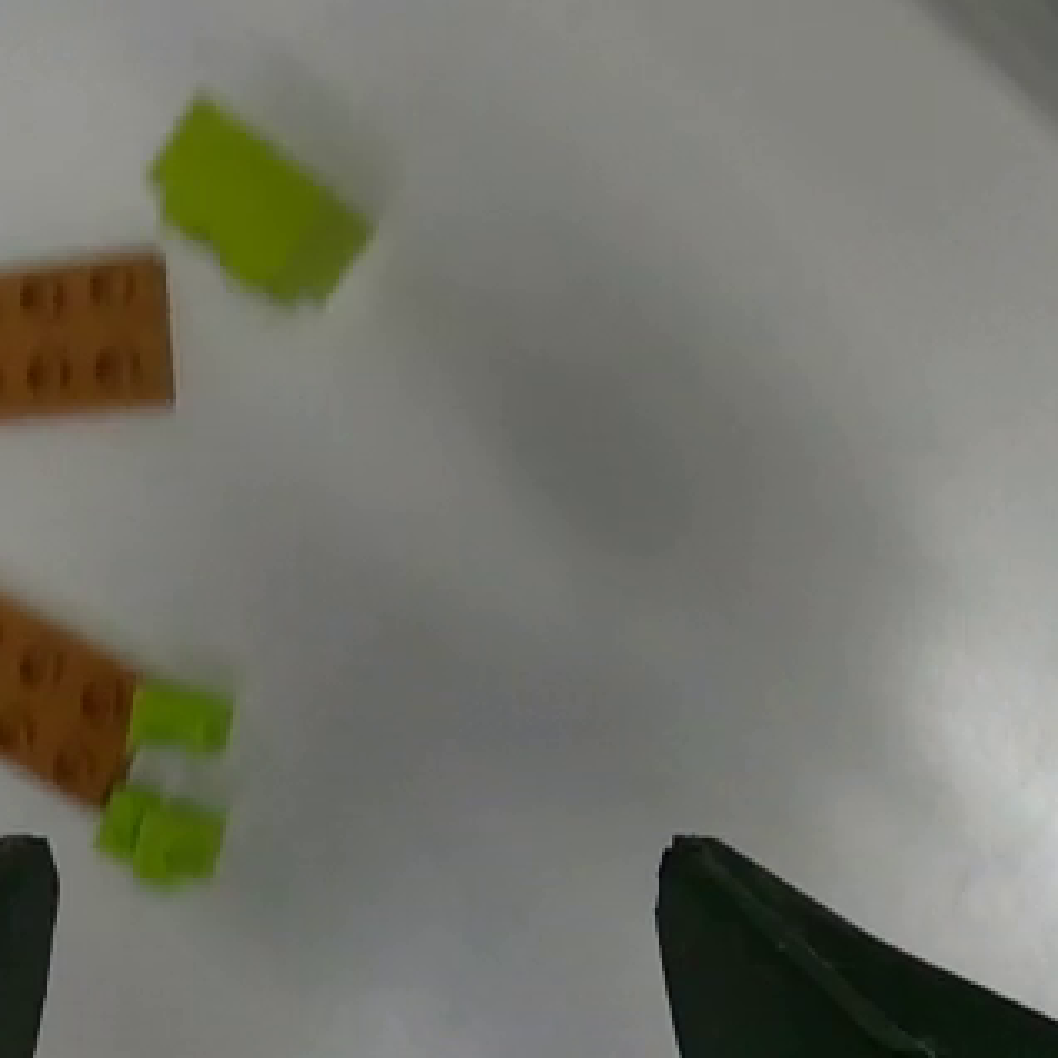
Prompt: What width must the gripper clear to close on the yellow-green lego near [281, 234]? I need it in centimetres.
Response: 2.2 centimetres.

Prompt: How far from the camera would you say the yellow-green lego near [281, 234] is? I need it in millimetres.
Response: 235 millimetres.

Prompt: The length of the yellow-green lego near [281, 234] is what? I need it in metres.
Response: 0.041 metres.

